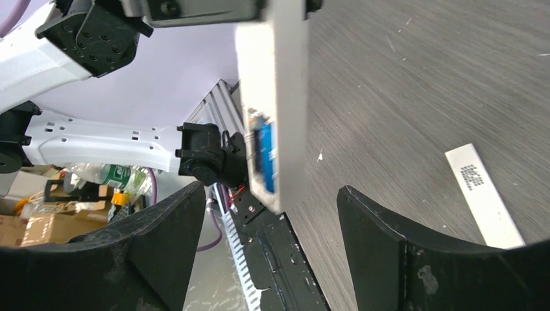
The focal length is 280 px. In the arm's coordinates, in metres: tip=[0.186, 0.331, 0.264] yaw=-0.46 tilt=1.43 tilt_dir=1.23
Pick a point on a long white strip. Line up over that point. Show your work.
Long white strip: at (501, 234)
Spot straight below the gripper: (277, 191)
Gap right in the image ≈ 0.086 m
Gap up in the image ≈ 0.007 m (measured in the arm's xy plane; from this camera angle, the point appears below the landing spot)
Image right, in the arm's axes = (cos(yaw), sin(yaw)) = (cos(-0.46), sin(-0.46)) = (0.896, -0.444)
Image up, in the arm's axes = (-sin(yaw), cos(yaw)) = (0.444, 0.896)
Move = gap right × image right + gap up × image up = 0.086 × (0.896, -0.444) + 0.007 × (0.444, 0.896) = (0.080, -0.032) m
Goal = tip + move = (0.186, 0.331) + (0.080, -0.032) = (0.266, 0.299) m
Length of the move = √(0.080² + (-0.032)²) = 0.086 m
Lined up before moving (within 0.02 m)? 0.086 ≥ 0.02, so no
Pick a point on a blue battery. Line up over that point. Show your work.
Blue battery: at (266, 142)
Spot straight below the gripper: (277, 191)
Gap right in the image ≈ 0.008 m (measured in the arm's xy plane; from this camera angle, the point appears left of the landing spot)
Gap up in the image ≈ 0.018 m
Image right, in the arm's axes = (cos(yaw), sin(yaw)) = (cos(-0.46), sin(-0.46)) = (0.896, -0.444)
Image up, in the arm's axes = (-sin(yaw), cos(yaw)) = (0.444, 0.896)
Move = gap right × image right + gap up × image up = 0.008 × (0.896, -0.444) + 0.018 × (0.444, 0.896) = (0.015, 0.013) m
Goal = tip + move = (0.186, 0.331) + (0.015, 0.013) = (0.201, 0.344) m
Length of the move = √(0.015² + 0.013²) = 0.01985 m
Lined up before moving (within 0.02 m)? 0.01985 < 0.02, so yes
